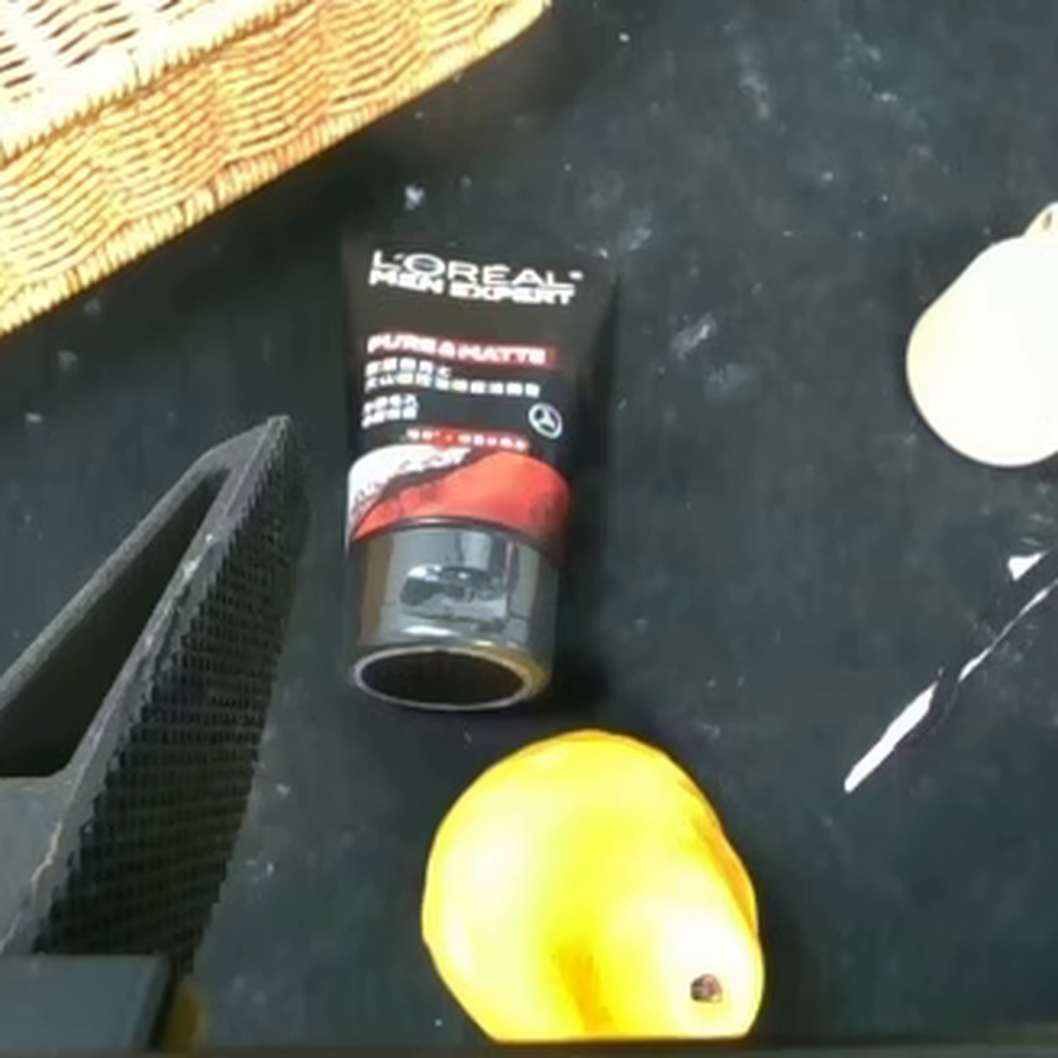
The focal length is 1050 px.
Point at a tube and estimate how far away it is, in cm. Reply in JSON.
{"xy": [479, 330], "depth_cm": 26.9}
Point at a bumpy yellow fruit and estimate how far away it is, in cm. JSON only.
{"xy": [595, 943], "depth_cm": 18.6}
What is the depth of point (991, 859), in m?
0.269
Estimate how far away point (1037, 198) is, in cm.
33.5
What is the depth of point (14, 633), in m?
0.248
